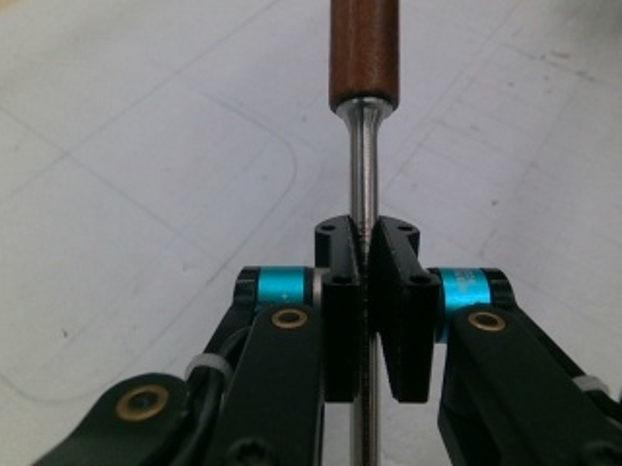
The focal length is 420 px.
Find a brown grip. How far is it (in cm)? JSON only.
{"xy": [364, 63], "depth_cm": 9.6}
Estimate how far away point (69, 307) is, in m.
0.158
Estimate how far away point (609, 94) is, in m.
0.224
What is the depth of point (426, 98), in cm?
22.0
